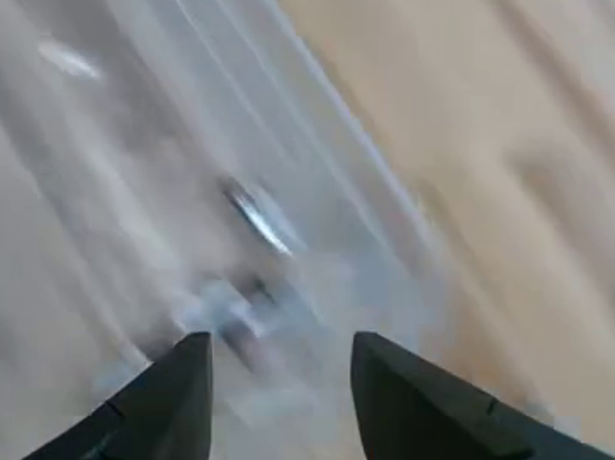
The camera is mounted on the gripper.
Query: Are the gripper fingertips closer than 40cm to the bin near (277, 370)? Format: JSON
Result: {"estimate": true}
